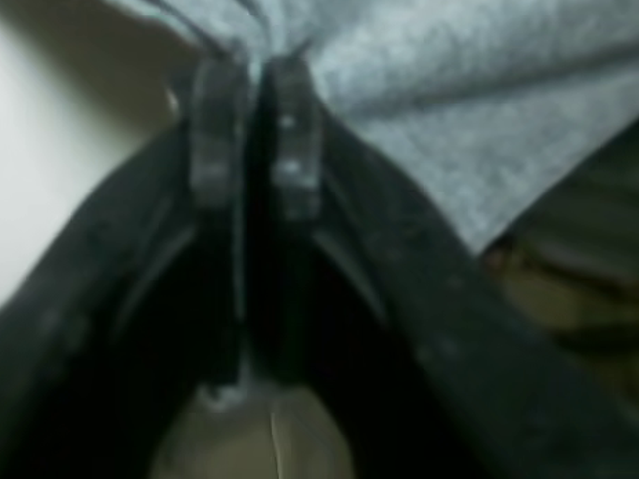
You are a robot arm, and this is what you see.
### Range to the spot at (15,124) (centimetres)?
From the lens, the spot at (15,124) is about 19.0 centimetres away.

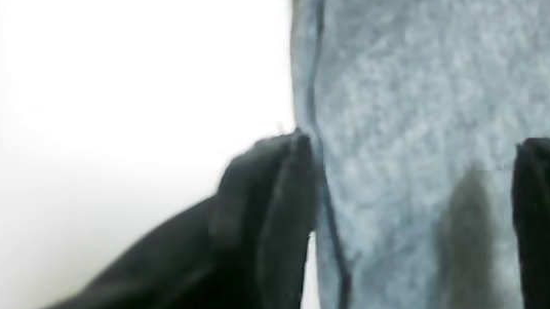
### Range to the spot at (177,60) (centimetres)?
From the lens, the spot at (177,60) is about 12.1 centimetres away.

